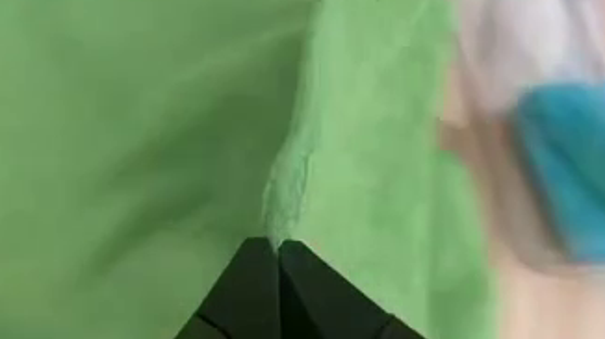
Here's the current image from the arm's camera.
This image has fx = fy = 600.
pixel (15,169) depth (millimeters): 219
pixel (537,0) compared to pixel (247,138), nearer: pixel (247,138)
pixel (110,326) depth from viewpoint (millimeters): 219
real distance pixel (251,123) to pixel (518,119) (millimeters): 170
